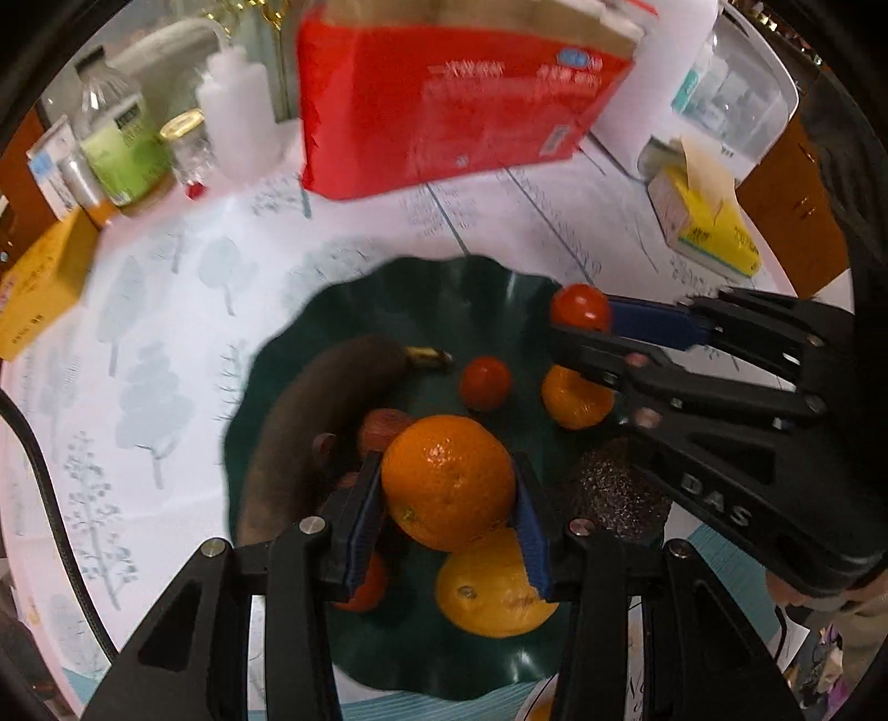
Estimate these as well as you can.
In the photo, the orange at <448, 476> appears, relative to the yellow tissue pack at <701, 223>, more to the left.
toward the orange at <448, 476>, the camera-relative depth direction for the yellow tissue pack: closer
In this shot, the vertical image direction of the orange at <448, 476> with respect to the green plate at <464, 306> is down.
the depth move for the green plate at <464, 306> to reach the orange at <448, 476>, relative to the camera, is closer
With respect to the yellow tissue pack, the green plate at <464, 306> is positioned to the left in the frame.
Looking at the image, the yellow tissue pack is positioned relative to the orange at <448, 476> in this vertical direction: up.
